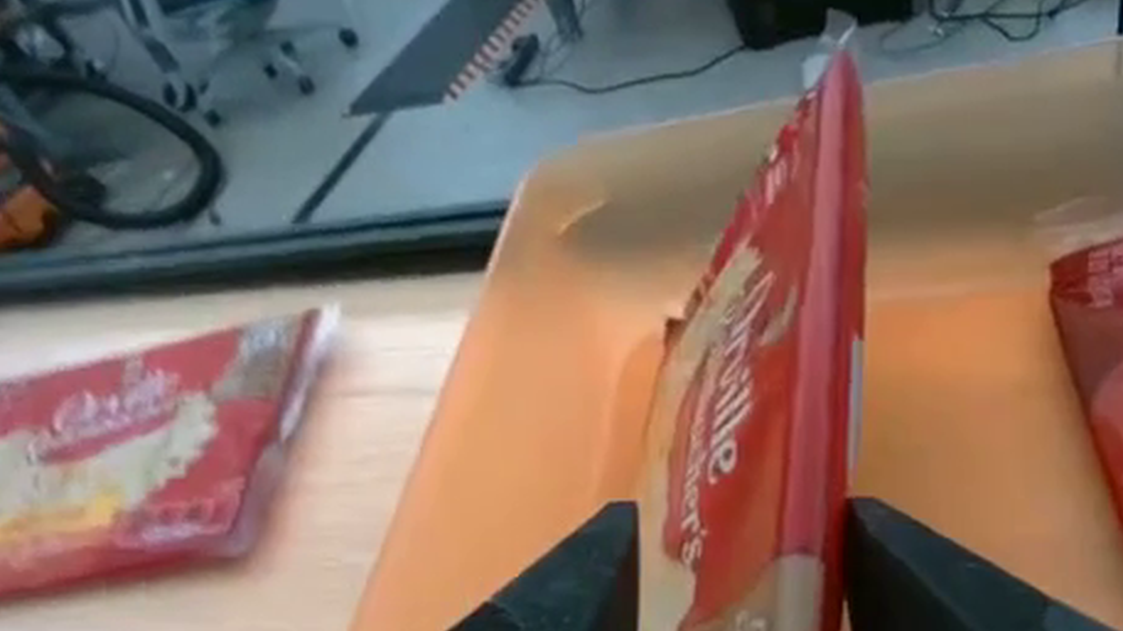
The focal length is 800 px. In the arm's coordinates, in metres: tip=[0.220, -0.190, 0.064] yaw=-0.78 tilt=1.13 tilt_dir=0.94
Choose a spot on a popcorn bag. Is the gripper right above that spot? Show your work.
Popcorn bag: at (767, 440)
Going straight down, the gripper lands at: (735, 529)
Gap right in the image ≈ 0.006 m
Gap up in the image ≈ 0.011 m
Image right, in the arm's axes = (cos(yaw), sin(yaw)) = (cos(-0.78), sin(-0.78)) = (0.711, -0.703)
Image up, in the arm's axes = (-sin(yaw), cos(yaw)) = (0.703, 0.711)
Move = gap right × image right + gap up × image up = 0.006 × (0.711, -0.703) + 0.011 × (0.703, 0.711) = (0.012, 0.004) m
Target = tip + move = (0.220, -0.190) + (0.012, 0.004) = (0.232, -0.186) m
Length of the move = √(0.012² + 0.004²) = 0.013 m
Lined up (within 0.02 m)? 0.013 < 0.02, so yes
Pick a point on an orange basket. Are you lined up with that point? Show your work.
Orange basket: at (989, 369)
Going straight down, the gripper lands at: (735, 529)
Gap right in the image ≈ 0.057 m
Gap up in the image ≈ 0.087 m
Image right, in the arm's axes = (cos(yaw), sin(yaw)) = (cos(-0.78), sin(-0.78)) = (0.711, -0.703)
Image up, in the arm's axes = (-sin(yaw), cos(yaw)) = (0.703, 0.711)
Move = gap right × image right + gap up × image up = 0.057 × (0.711, -0.703) + 0.087 × (0.703, 0.711) = (0.102, 0.022) m
Target = tip + move = (0.220, -0.190) + (0.102, 0.022) = (0.322, -0.168) m
Length of the move = √(0.102² + 0.022²) = 0.104 m
Lined up (within 0.02 m)? 0.104 ≥ 0.02, so no
